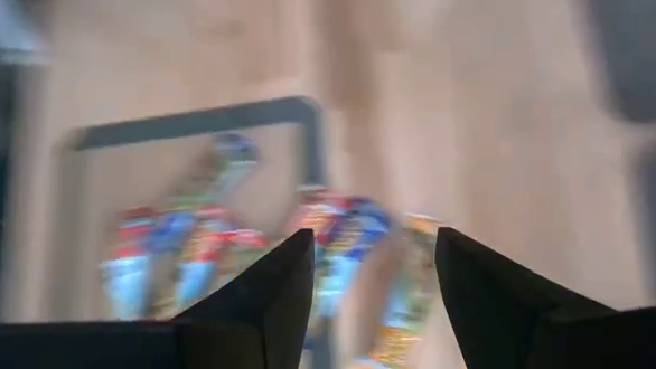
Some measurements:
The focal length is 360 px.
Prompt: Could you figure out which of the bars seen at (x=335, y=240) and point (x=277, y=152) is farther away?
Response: Point (x=277, y=152).

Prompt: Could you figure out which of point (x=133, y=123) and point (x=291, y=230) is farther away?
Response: Point (x=133, y=123).

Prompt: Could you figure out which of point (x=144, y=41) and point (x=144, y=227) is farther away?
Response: Point (x=144, y=41).

